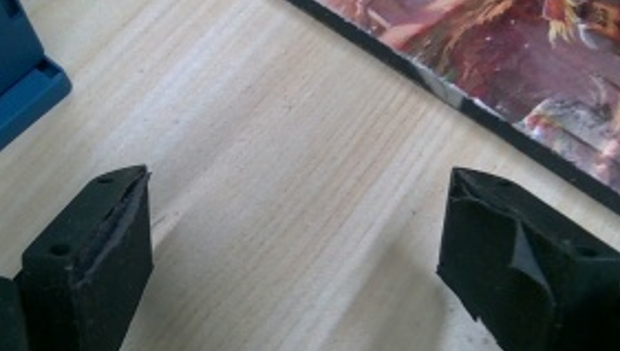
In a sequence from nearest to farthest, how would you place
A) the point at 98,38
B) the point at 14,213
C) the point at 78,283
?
the point at 78,283
the point at 14,213
the point at 98,38

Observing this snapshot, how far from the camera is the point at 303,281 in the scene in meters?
0.107

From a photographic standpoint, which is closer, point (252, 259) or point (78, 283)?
point (78, 283)

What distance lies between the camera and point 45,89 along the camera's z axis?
113 millimetres

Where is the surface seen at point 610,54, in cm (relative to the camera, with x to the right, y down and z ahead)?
(8.3, -3.4, 14.2)

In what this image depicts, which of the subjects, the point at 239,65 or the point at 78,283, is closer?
the point at 78,283

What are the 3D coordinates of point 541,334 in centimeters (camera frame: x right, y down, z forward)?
(3.3, 2.3, 7.2)

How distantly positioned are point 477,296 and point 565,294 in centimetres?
1.9

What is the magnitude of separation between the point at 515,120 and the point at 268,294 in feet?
0.254

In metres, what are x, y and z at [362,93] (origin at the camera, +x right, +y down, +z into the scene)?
(0.014, -0.022, 0.131)

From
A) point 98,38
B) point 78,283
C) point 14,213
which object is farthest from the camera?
point 98,38

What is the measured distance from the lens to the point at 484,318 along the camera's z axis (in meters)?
0.085

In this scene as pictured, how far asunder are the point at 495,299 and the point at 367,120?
0.060 m

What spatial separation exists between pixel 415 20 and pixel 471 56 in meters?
0.018

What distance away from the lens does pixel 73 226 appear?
0.068 m

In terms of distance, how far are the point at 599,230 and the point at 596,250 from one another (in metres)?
0.063

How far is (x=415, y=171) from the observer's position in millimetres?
123

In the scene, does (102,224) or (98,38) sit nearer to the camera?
(102,224)

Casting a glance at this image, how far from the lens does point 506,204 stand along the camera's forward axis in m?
0.082

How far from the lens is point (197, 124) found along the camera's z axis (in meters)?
0.120

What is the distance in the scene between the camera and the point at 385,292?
0.108 m

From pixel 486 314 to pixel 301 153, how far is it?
0.056m

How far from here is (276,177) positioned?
11.7 cm
